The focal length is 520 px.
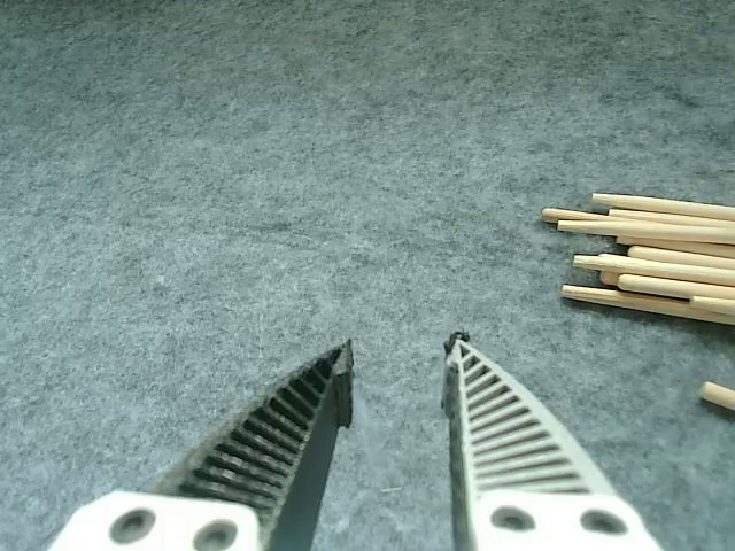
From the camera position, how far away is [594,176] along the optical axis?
20.9cm

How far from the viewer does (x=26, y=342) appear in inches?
8.81

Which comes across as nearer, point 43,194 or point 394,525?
point 394,525

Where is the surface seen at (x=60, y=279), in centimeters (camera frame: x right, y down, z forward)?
(-14.0, 0.3, 23.8)

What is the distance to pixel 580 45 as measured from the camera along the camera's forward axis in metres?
0.248

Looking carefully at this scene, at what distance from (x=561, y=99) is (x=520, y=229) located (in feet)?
0.237

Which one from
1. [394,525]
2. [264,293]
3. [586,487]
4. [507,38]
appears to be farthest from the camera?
[507,38]

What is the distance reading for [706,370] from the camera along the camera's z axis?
165mm

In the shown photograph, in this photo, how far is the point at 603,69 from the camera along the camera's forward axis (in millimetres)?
237

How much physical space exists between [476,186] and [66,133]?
232 millimetres

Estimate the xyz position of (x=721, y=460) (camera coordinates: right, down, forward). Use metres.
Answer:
(0.104, 0.055, 0.152)

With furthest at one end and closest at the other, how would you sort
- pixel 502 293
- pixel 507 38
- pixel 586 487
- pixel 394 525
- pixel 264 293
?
pixel 507 38
pixel 264 293
pixel 502 293
pixel 394 525
pixel 586 487

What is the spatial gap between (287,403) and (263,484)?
0.077ft

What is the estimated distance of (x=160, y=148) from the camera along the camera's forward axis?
271 millimetres

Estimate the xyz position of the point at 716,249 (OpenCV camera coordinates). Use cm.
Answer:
(11.9, -0.8, 17.8)

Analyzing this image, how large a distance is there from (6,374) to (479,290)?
19.8 centimetres

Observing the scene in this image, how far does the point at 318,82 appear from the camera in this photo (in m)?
0.273

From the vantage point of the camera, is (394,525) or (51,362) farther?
(51,362)

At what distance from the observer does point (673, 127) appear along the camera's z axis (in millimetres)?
214

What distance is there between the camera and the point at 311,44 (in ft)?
0.953

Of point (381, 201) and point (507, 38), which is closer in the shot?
point (381, 201)

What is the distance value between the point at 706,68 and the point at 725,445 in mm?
164

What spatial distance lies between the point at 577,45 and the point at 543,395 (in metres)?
0.173
